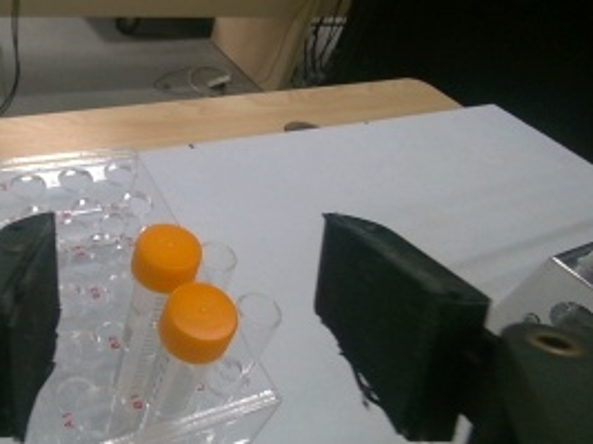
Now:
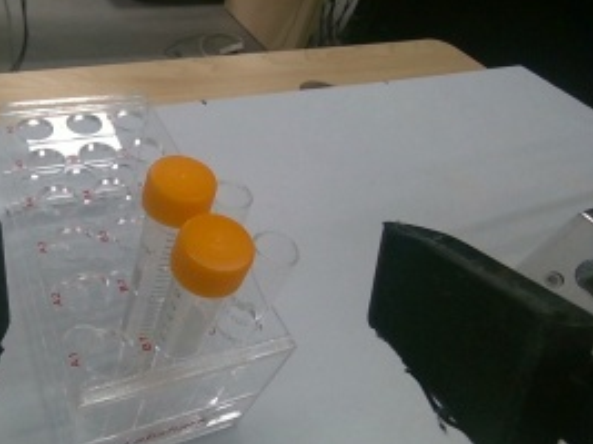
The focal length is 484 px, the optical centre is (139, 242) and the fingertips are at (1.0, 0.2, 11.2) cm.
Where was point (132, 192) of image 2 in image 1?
[122, 243]
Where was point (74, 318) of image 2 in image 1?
[68, 371]
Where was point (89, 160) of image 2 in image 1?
[81, 211]
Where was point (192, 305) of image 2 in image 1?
[180, 369]
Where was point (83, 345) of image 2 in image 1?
[76, 400]
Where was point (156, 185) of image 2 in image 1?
[145, 254]
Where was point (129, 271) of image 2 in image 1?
[120, 329]
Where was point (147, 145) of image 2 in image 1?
[137, 198]
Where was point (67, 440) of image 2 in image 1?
out of view
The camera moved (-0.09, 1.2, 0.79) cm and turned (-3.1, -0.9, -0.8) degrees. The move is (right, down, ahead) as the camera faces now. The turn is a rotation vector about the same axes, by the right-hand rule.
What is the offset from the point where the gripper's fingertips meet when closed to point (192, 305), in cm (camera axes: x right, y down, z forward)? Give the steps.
In image 1: (180, 369)
Lens distortion: small
Corrected for the turn = (180, 369) rotated by (3.1, 0.9, 0.8) degrees = (186, 342)
Parallax in y = 342 − 305 = 37 px
Pixels from centre = 342 − 242 = 100 px
Depth = (focal length × move down − pixels from centre × move ahead) / parallax = (484 × 1.2 − 100 × 0.79) / 37 = (580.8 − 79) / 37 = 501.8 / 37 = 13.6 cm
Right of the camera = (x − centre x) × depth / focal length = (192 − 139) × 13.6 / 484 = 1.5 cm
Down from the camera = (y − centre y) × depth / focal length = (305 − 242) × 13.6 / 484 = 1.8 cm
Offset = (right, down, depth) − fingertips = (1.5, 1.8, 13.6) − (1.0, 0.2, 11.2) = (0.5, 1.6, 2.4) cm
Would the fingertips close on that exact spot? no
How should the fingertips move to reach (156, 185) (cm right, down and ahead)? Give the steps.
In image 1: (145, 254)
Lens distortion: small
Corrected for the turn = (145, 254) rotated by (3.1, 0.9, 0.8) degrees = (153, 228)
Parallax in y = 228 − 185 = 43 px
Pixels from centre = 228 − 242 = -14 px
Depth = (focal length × move down − pixels from centre × move ahead) / parallax = (484 × 1.2 − (-14) × 0.79) / 43 = (580.8 − (-11.06)) / 43 = 591.86 / 43 = 13.8 cm
Right of the camera = (x − centre x) × depth / focal length = (156 − 139) × 13.8 / 484 = 0.5 cm
Down from the camera = (y − centre y) × depth / focal length = (185 − 242) × 13.8 / 484 = -1.6 cm
Offset = (right, down, depth) − fingertips = (0.5, -1.6, 13.8) − (1.0, 0.2, 11.2) = (-0.5, -1.8, 2.6) cm
Would the fingertips close on that exact spot? no
